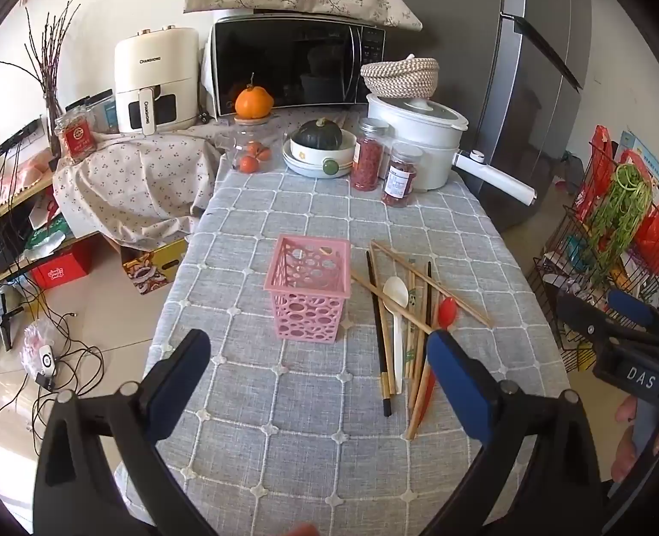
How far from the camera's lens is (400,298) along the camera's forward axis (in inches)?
13.44

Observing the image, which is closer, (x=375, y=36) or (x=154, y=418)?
(x=154, y=418)

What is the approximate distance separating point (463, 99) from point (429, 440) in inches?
30.72

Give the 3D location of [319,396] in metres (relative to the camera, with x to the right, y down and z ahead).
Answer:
(-0.009, 0.136, 0.256)

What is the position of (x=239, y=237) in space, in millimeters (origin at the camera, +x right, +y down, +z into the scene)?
(-145, -49, 407)

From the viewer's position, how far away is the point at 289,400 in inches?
9.84

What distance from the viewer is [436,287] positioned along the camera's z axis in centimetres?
36.5

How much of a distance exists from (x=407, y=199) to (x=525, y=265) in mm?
794

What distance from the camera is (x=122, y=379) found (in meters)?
0.478

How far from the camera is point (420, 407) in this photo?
241mm

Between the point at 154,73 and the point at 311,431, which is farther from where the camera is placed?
the point at 154,73

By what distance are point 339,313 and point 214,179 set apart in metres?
0.526

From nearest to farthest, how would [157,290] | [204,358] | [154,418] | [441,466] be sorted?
1. [154,418]
2. [204,358]
3. [441,466]
4. [157,290]

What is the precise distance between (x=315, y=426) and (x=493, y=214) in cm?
90.6

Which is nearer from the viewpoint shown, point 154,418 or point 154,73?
point 154,418

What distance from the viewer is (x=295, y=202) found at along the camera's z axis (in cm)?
48.2

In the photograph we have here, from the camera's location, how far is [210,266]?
36.3cm

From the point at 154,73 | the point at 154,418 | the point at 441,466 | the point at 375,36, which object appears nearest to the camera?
the point at 154,418

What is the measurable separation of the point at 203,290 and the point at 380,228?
0.305 metres

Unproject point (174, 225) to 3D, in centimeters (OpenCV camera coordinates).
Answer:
(-42.0, -11.2, 62.1)

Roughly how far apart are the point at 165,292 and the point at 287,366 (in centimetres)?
60.0

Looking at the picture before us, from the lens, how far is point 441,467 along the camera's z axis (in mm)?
198

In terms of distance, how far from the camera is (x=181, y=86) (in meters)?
0.452
